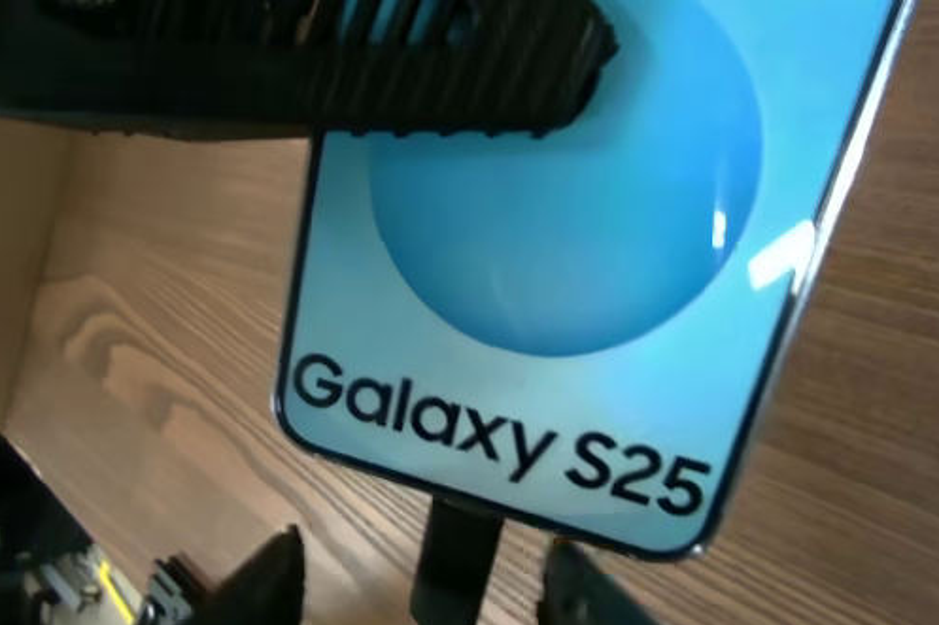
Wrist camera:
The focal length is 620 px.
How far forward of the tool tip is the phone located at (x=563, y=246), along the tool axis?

about 1.1 cm

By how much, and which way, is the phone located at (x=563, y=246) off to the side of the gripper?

right by 1.9 cm

